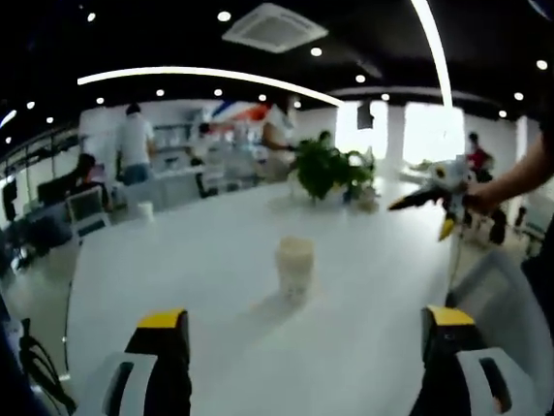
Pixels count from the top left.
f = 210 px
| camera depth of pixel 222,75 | 3.207 m |
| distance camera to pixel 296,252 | 0.333 m |
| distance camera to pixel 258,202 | 1.062 m |
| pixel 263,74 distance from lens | 4.027 m |
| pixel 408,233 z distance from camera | 0.637 m |
